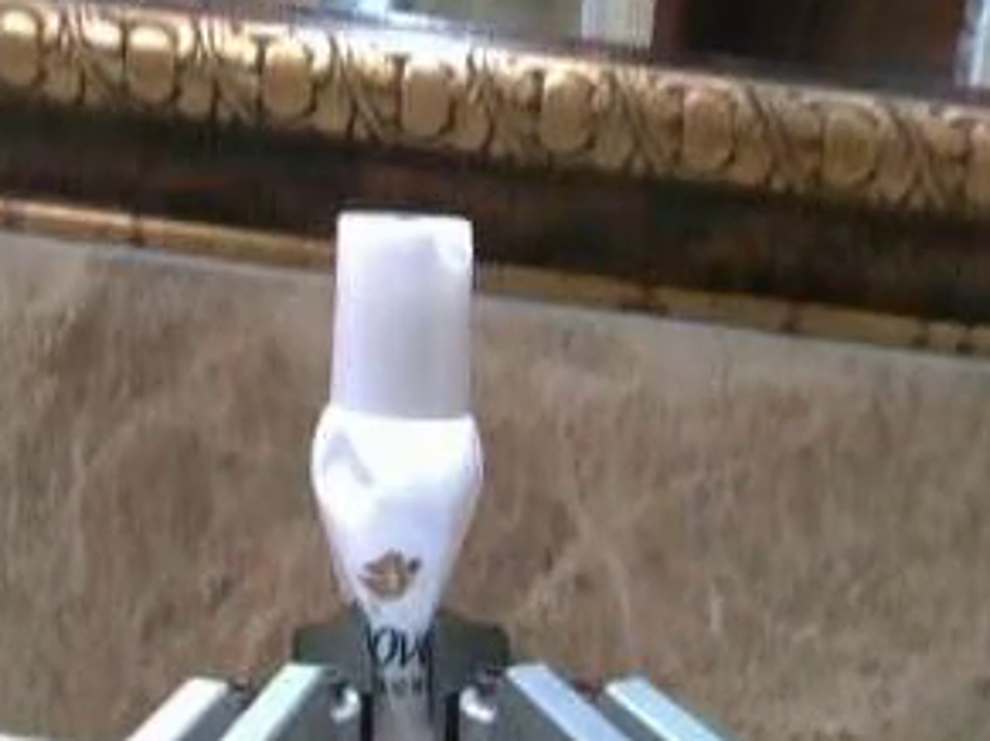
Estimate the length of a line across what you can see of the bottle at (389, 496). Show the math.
Real size ≈ 3.1 cm
Edge pixels: (318, 496), (477, 496)
Size in the image = 477 − 318 = 159 px
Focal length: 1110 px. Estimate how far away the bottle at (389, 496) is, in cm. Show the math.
Distance = focal length × real size ÷ size in the image = 1110 × 3.1 ÷ 159 = 21.6 cm
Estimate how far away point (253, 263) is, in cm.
33.3
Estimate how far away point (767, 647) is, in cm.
33.3
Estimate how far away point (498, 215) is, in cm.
32.5
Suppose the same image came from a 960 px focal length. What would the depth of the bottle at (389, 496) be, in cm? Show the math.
Distance = focal length × real size ÷ size in the image = 960 × 3.1 ÷ 159 = 18.7 cm
